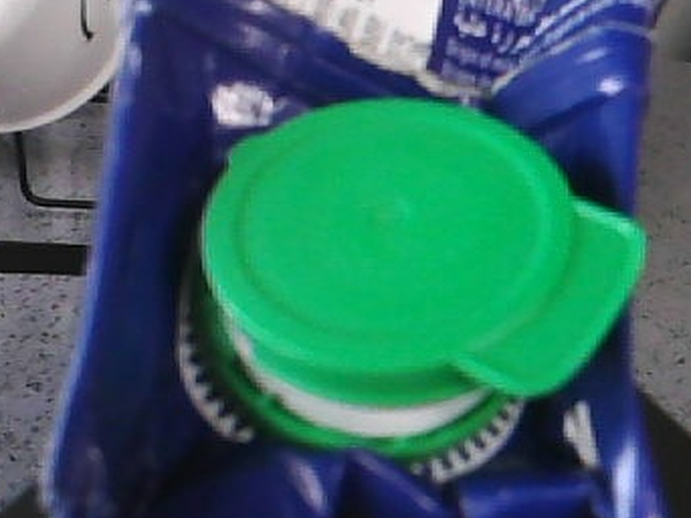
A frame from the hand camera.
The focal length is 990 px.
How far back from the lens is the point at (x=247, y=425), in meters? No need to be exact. 0.08 m
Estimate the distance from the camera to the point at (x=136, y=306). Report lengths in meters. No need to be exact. 0.08 m
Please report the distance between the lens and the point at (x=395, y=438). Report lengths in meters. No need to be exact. 0.08 m
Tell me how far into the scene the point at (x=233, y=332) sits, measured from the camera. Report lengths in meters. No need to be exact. 0.08 m
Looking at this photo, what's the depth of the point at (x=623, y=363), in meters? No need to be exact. 0.08 m
